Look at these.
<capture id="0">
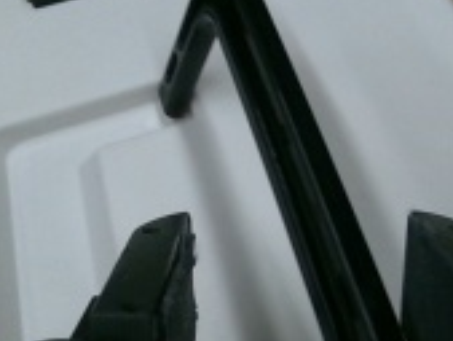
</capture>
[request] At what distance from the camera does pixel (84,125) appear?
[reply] 20.0 cm.
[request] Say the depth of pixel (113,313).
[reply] 7.0 cm.
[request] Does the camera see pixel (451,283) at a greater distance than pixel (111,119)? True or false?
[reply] False.
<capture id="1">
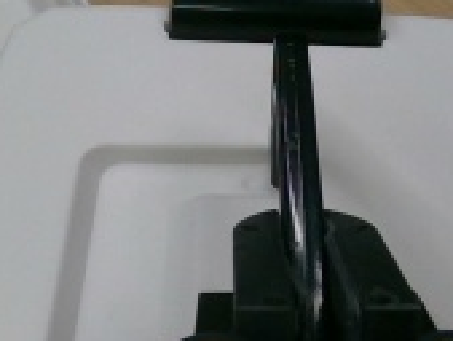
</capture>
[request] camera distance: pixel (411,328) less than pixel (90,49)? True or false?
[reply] True.
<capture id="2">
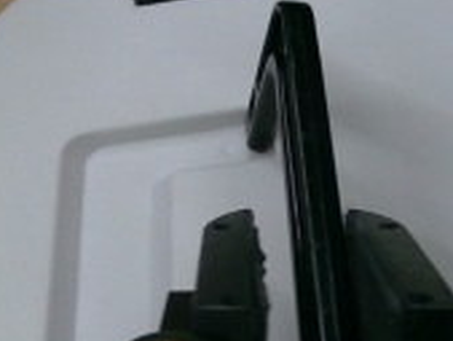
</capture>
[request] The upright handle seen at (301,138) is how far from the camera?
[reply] 8.9 cm.
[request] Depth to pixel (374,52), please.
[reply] 15.8 cm.
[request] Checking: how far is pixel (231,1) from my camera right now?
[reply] 17.6 cm.
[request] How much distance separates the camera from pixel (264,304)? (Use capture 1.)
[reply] 7.7 cm.
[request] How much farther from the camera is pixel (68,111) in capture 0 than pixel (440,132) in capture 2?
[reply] 5.5 cm.
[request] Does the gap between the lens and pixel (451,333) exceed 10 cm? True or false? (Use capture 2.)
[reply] False.
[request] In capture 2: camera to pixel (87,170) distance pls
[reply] 16.6 cm.
